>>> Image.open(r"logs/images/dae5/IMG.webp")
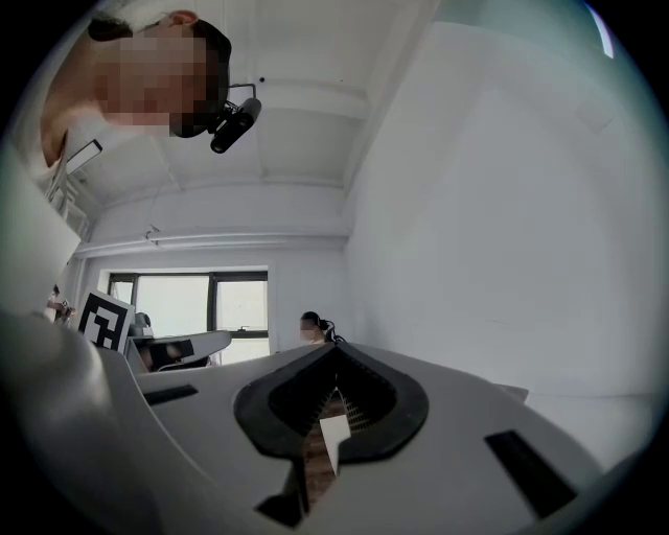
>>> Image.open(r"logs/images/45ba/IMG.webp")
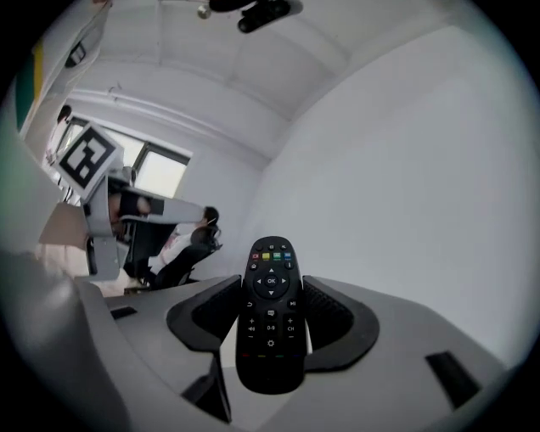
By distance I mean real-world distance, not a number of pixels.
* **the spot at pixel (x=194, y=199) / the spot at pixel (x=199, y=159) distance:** 1.9 feet
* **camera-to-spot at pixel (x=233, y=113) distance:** 5.3 feet
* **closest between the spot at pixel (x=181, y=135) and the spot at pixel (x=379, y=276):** the spot at pixel (x=379, y=276)
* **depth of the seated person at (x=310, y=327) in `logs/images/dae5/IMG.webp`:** 4.5 feet
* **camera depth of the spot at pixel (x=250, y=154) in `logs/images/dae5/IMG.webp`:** 6.1 feet
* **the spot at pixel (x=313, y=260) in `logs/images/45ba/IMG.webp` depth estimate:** 1.7 feet
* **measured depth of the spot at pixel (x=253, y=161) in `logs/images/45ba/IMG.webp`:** 6.0 feet
